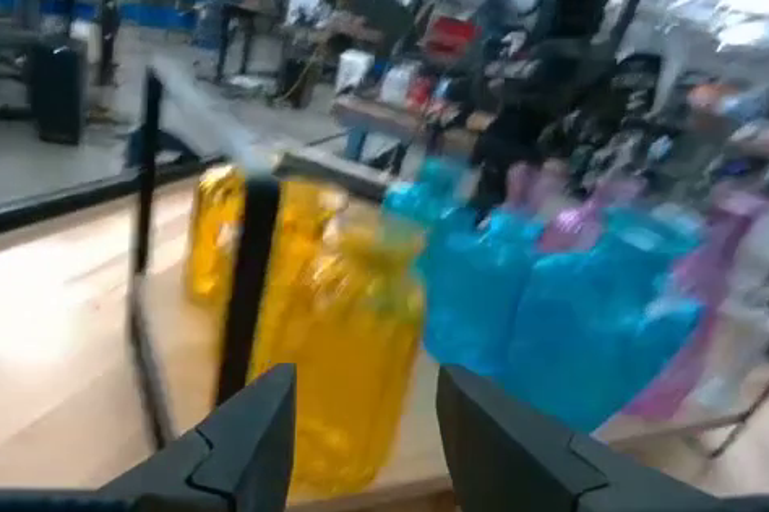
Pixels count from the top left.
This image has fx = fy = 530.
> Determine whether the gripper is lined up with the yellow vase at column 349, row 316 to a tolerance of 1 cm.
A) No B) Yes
A)
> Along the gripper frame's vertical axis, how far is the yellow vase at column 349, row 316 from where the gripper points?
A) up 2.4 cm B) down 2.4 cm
B)
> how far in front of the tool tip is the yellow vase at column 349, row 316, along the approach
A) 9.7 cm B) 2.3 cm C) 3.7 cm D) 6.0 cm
A)
